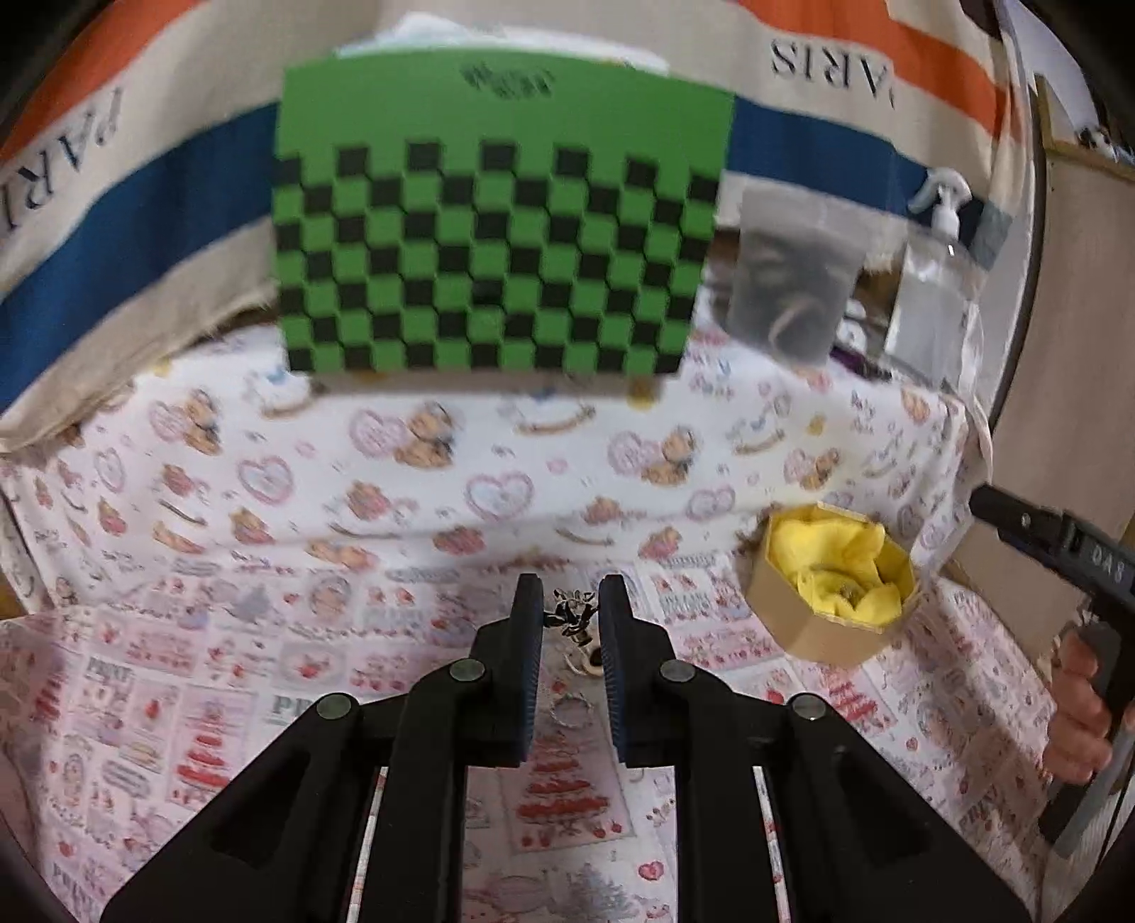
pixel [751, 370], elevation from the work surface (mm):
137
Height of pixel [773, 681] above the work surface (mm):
0
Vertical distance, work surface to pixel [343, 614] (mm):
0
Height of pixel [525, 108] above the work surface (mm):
242
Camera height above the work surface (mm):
200
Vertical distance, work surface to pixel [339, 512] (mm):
50
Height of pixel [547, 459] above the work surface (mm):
82
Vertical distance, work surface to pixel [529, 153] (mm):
224
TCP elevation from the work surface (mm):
100
